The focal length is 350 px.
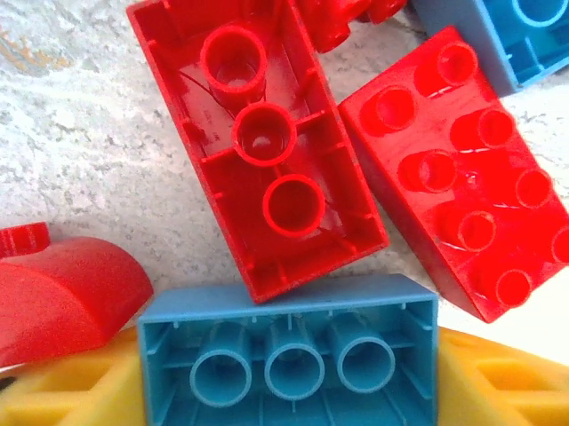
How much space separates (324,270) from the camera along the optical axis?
0.075 meters

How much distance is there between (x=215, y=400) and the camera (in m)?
0.075

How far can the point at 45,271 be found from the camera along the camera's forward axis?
0.061 m

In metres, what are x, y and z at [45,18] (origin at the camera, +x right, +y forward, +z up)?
(-0.060, 0.086, 0.049)

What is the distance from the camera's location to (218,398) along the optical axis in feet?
0.250

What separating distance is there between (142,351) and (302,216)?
44 millimetres

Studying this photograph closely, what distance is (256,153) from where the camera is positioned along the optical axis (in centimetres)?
8.8

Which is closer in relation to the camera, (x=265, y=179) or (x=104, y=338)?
(x=104, y=338)

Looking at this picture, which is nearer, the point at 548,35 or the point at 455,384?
the point at 455,384

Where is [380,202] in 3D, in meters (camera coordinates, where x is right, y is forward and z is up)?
(0.025, 0.095, 0.003)

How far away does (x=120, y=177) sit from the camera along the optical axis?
3.55 inches

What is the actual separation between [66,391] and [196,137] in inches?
2.23

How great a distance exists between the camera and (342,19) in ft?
0.243

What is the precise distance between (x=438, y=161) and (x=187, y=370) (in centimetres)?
7.9

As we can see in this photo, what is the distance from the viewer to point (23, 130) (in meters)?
0.087

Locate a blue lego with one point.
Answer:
(289, 356)

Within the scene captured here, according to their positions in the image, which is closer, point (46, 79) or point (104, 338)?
point (104, 338)

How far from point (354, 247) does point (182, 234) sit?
0.150ft
